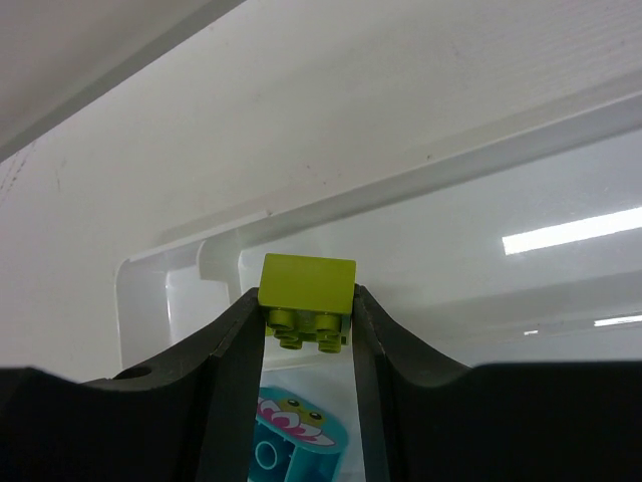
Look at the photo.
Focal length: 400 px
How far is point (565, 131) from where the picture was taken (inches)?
6.2 inches
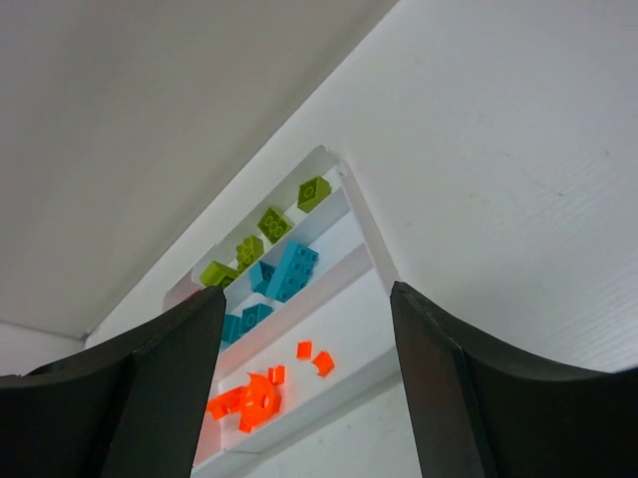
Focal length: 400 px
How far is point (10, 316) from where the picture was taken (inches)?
33.5 inches
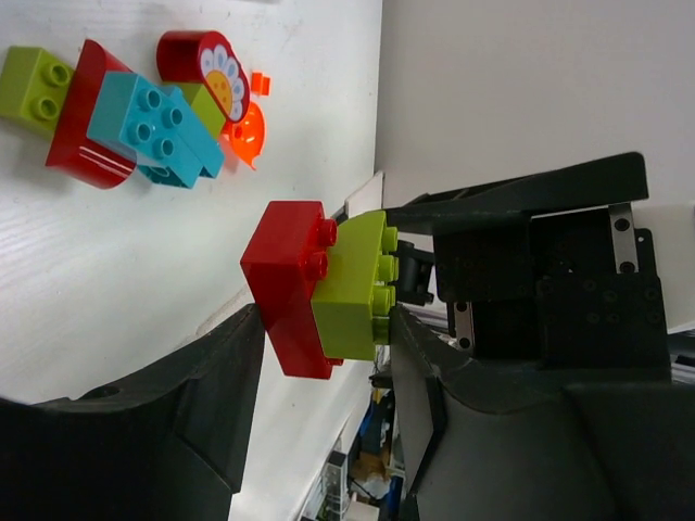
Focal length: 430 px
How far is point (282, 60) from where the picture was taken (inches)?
15.7 inches
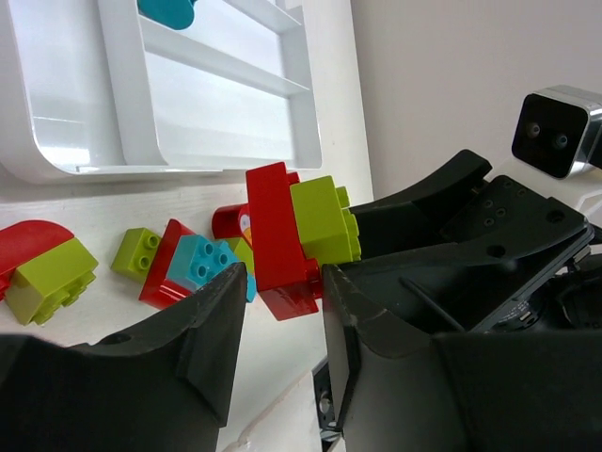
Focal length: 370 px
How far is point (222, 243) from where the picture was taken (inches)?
10.3 inches
